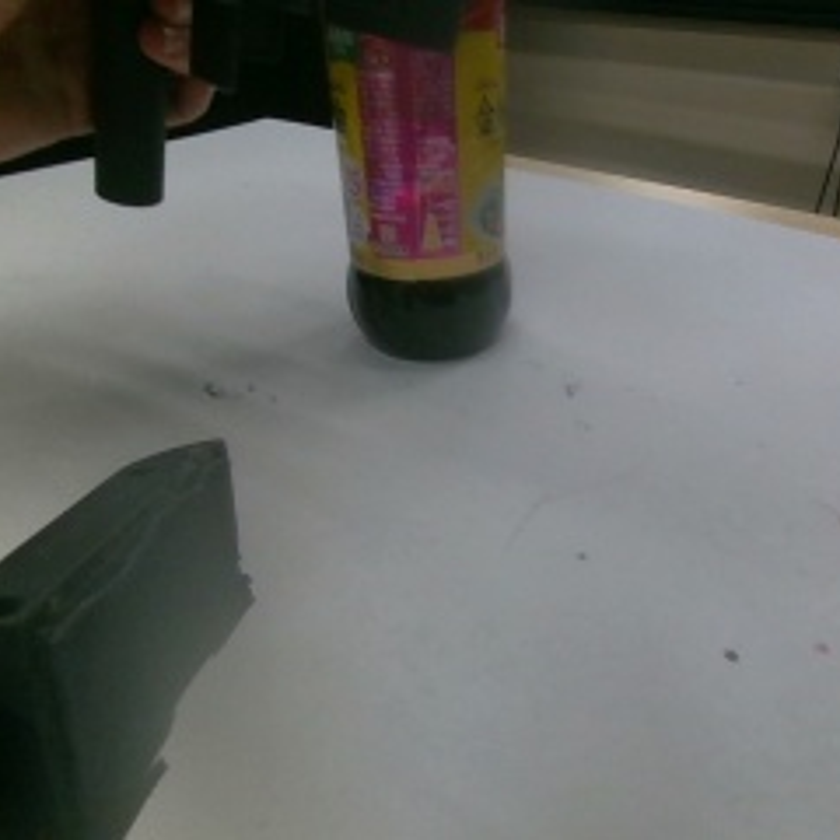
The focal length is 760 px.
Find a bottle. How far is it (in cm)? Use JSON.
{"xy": [418, 180], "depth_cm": 25.3}
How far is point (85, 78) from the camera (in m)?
0.253
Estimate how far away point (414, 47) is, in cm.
23.2
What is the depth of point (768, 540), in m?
0.210
